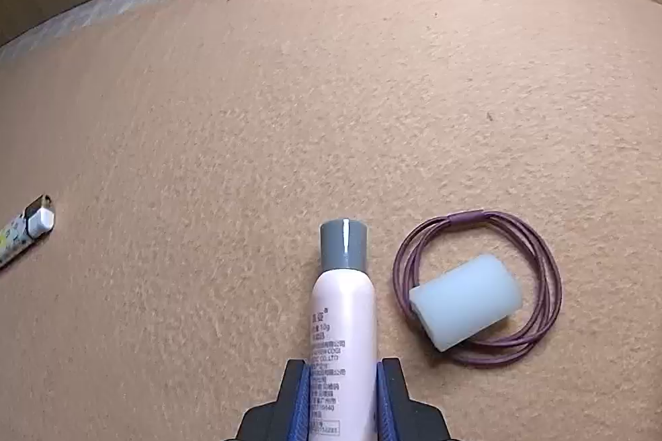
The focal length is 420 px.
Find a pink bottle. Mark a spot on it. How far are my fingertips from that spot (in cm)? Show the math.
Where the fingertips would meet: at (344, 379), depth ~ 12.9 cm
Pink bottle: at (343, 337), depth ~ 10.9 cm
Ahead = object depth - fingertip depth = 10.9 - 12.9 = -2.0 cm
Right of the fingertips ~ 0.0 cm
Down from the fingertips ~ -1.7 cm
Total distance = sqrt(ahead**2 + right**2 + down**2) = sqrt((-2.0)**2 + 0.0**2 + (-1.7)**2) = 2.6 cm
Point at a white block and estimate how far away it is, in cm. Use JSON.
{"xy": [468, 304], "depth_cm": 11.5}
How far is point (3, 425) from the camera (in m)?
0.153
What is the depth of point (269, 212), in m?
0.153
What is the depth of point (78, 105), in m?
0.212
